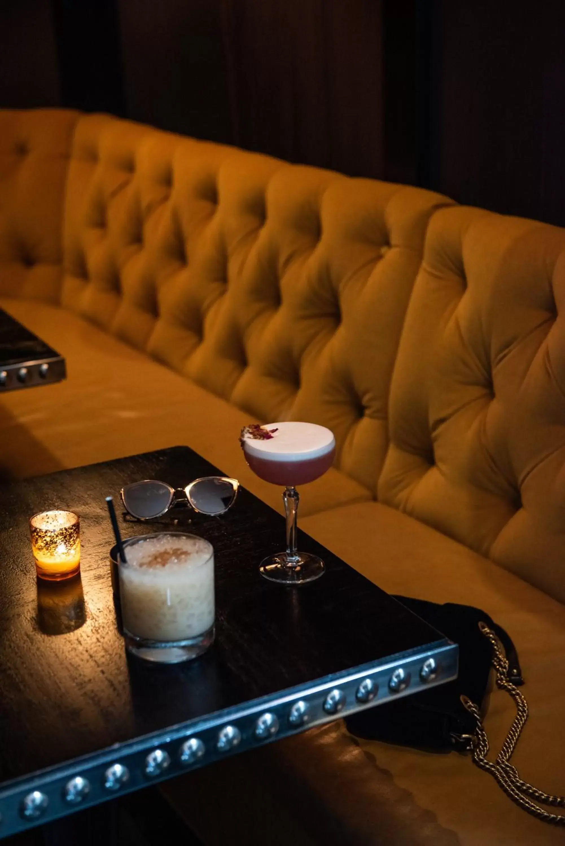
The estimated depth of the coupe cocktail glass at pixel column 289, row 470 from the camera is 5 feet.
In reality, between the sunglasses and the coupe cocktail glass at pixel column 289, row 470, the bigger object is the coupe cocktail glass.
